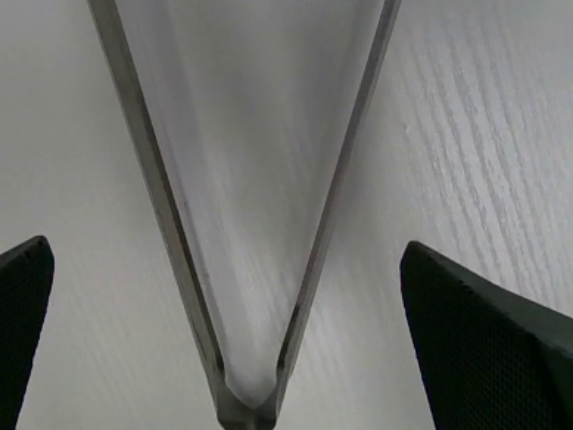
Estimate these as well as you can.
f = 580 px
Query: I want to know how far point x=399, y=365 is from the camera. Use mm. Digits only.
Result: 229
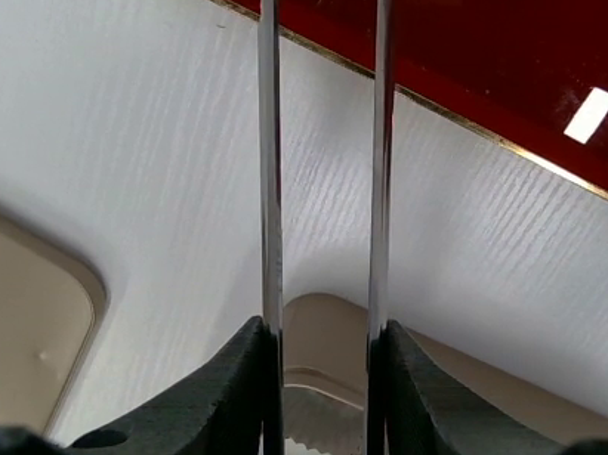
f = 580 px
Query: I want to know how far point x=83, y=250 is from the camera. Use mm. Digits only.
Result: 264
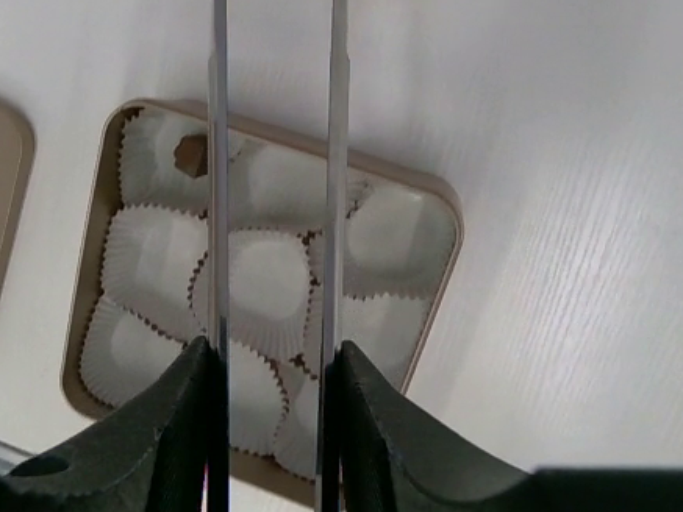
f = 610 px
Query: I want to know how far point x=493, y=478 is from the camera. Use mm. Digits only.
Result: 69
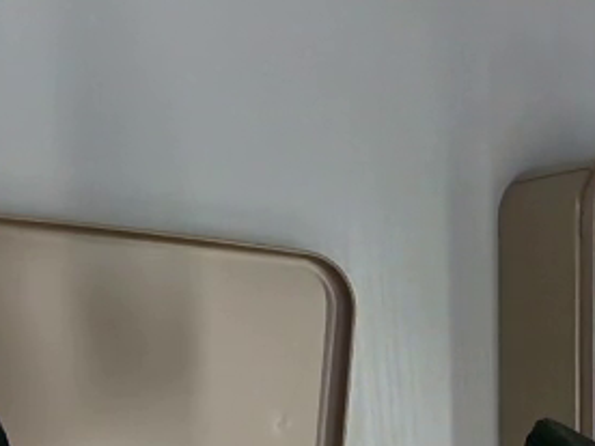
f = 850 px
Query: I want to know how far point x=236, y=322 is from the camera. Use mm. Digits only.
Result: 323
